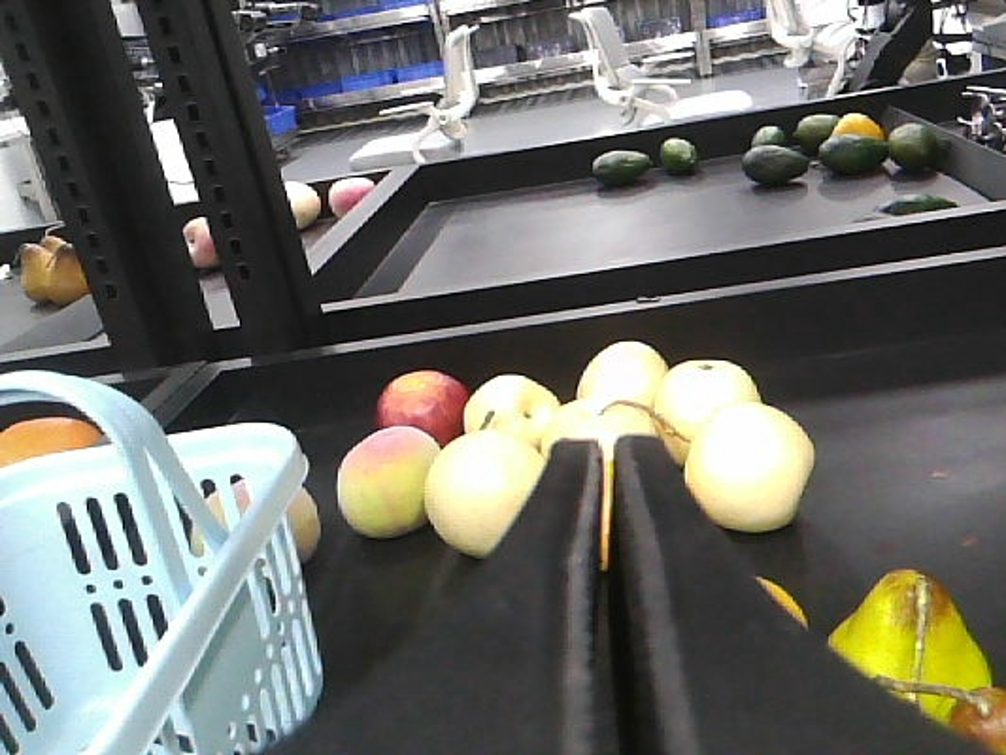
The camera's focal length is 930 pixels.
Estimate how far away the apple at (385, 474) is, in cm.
65.6
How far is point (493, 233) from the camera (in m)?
1.388
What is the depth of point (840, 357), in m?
0.818
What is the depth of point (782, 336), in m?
0.824
